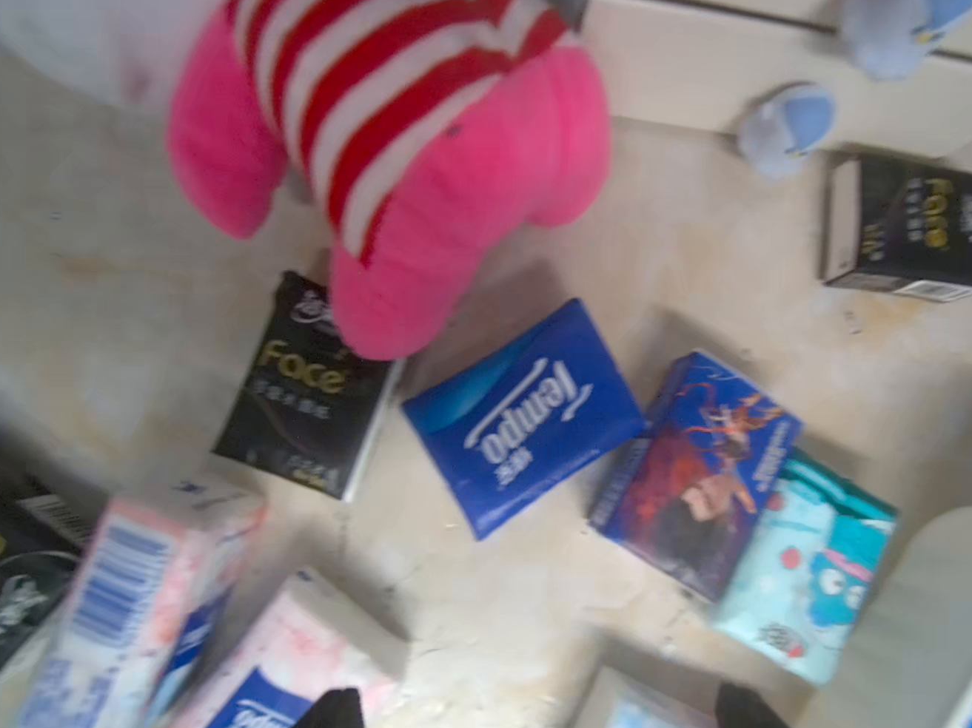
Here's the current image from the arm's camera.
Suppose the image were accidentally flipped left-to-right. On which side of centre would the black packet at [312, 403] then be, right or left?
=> Right.
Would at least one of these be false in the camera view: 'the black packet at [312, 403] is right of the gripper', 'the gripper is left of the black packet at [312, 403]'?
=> Yes.
